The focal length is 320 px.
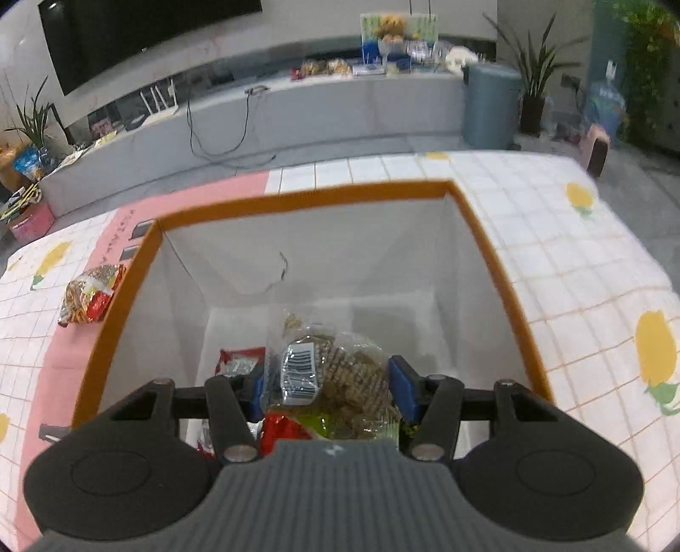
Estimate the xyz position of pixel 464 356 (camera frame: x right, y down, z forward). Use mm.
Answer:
(81, 44, 190)

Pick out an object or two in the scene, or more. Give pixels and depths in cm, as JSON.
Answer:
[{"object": "open box", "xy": [306, 199], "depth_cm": 19.0}]

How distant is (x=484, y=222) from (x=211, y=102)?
135.3 centimetres

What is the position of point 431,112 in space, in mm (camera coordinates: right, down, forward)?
(423, -784, 1241)

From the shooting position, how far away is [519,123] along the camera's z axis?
1.300m

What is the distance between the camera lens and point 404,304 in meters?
0.248

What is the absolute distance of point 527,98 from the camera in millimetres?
1182

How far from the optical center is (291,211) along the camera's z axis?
19.6 cm

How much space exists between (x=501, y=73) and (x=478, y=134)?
311mm

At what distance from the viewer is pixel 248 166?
1.307m

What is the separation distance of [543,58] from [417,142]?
850mm

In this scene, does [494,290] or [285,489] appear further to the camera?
[494,290]

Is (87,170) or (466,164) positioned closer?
(466,164)

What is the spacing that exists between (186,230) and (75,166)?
1762 mm

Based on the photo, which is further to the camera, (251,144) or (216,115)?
(251,144)

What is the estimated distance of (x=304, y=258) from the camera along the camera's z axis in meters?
0.228

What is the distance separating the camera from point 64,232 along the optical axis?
43.4cm

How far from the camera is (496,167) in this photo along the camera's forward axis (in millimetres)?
383
